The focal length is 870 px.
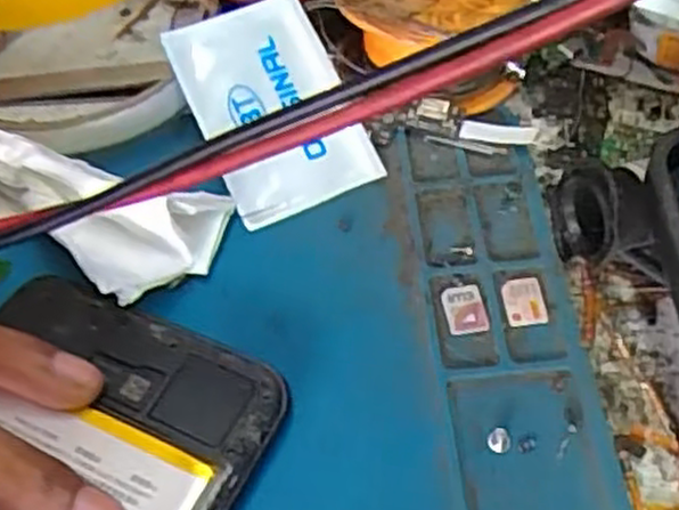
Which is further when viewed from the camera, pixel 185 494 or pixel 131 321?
pixel 131 321

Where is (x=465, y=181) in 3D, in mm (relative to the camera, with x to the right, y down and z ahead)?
(33, -19, 226)

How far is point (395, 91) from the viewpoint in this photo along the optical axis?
142 millimetres

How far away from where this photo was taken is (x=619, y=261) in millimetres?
204

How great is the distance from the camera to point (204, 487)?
0.169 metres

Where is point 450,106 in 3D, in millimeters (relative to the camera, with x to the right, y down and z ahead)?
(30, -40, 235)

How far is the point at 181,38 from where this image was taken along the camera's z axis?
23.4 cm

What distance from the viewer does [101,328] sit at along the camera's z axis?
0.195m

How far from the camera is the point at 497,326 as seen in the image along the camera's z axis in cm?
19.8

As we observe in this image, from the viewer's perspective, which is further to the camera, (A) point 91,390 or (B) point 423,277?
(B) point 423,277

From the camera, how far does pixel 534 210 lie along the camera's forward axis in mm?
219

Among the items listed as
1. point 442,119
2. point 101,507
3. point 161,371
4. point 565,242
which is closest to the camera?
point 101,507

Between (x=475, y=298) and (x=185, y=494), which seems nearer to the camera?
(x=185, y=494)

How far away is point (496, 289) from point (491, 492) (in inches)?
1.96

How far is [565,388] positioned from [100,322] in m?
0.104

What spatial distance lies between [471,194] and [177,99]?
0.083 metres

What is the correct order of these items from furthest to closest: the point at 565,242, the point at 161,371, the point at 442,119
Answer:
the point at 442,119
the point at 565,242
the point at 161,371

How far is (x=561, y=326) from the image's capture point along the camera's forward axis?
7.71 inches

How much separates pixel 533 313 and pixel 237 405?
0.071m

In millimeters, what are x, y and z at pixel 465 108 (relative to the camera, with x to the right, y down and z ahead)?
(35, -40, 237)

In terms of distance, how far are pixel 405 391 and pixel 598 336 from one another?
4.6 centimetres

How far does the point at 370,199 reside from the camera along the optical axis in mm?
225

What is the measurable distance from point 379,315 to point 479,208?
41 millimetres
